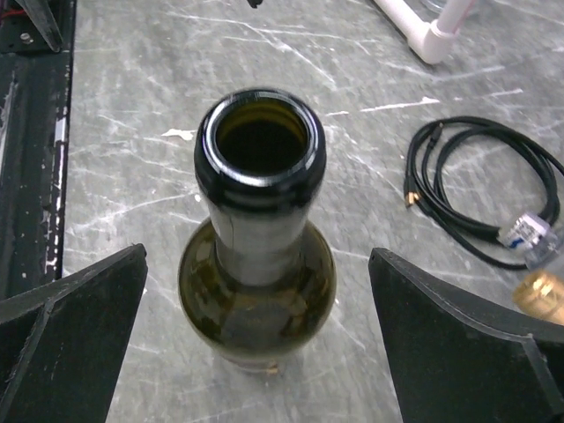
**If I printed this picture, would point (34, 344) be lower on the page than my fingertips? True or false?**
True

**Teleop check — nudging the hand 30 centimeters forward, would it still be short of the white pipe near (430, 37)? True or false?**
True

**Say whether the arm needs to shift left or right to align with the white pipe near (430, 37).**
Right

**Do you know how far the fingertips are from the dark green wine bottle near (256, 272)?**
1.2 inches

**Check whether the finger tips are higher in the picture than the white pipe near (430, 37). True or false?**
False

